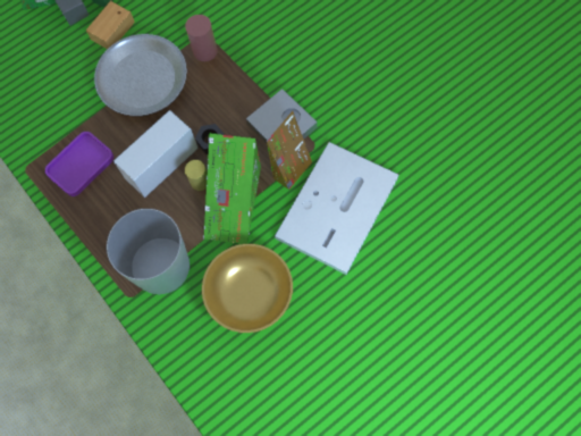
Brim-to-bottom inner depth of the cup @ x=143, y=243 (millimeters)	101
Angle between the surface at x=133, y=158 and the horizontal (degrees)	0
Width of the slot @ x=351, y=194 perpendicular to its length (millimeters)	14
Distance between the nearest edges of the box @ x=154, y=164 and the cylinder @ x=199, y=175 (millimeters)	27
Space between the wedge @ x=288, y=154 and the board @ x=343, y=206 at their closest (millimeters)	10
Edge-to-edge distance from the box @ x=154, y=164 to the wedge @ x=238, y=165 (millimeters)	40
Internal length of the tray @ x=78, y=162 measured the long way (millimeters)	85
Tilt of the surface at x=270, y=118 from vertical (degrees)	90
